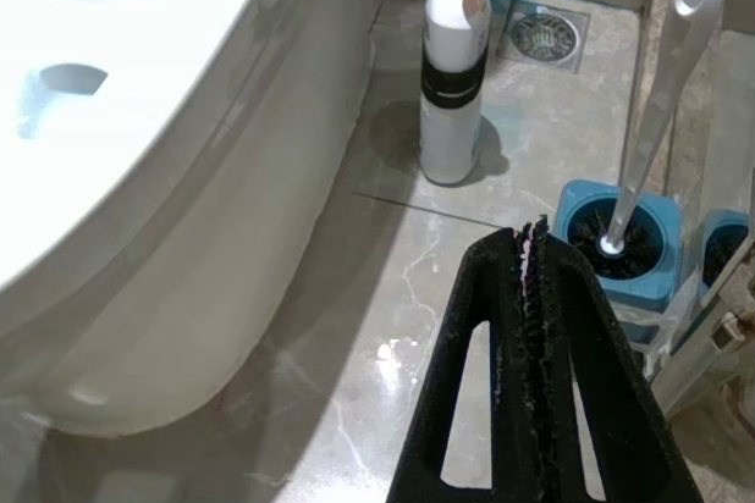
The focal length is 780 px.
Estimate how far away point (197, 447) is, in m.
0.718
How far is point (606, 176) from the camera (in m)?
0.859
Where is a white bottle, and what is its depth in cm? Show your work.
Position in the image: (458, 11)
Edges: (422, 62), (484, 69)
Apparent size = sqrt((484 - 422)**2 + (69 - 62)**2) = 62 px
Real size ~ 5.6 cm
Distance = focal length * real size / apparent size = 780 * 5.6 / 62 = 70.5 cm
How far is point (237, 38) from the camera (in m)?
0.428
